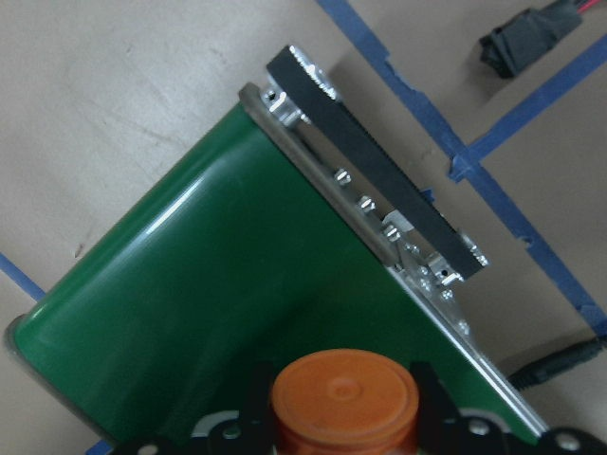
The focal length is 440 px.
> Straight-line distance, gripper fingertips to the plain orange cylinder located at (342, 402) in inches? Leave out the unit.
1.1
